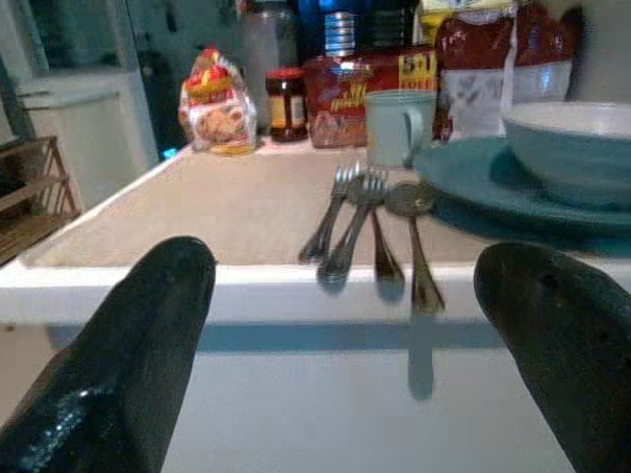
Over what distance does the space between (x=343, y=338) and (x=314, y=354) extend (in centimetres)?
2.6

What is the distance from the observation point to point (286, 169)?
0.51 metres

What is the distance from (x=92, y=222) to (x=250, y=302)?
0.20m

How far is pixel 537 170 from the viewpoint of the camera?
317mm

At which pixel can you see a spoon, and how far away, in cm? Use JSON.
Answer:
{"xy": [406, 200], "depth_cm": 36.5}

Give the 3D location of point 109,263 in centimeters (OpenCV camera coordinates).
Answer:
(-15.1, 1.9, 30.9)

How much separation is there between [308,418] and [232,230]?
0.540 ft

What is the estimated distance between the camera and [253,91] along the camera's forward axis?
66.8cm

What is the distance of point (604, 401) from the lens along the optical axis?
66 millimetres

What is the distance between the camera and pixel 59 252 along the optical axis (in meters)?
0.33

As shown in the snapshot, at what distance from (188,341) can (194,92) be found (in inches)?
21.47

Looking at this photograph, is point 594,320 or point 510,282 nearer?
point 594,320

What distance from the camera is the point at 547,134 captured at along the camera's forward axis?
0.29 m

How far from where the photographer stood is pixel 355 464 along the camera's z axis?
0.36 m

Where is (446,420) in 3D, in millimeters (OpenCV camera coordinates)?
(103, 145, 333)

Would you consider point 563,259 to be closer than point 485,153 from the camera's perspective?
Yes

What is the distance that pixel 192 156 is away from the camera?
0.59 meters

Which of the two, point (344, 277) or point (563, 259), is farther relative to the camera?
point (344, 277)
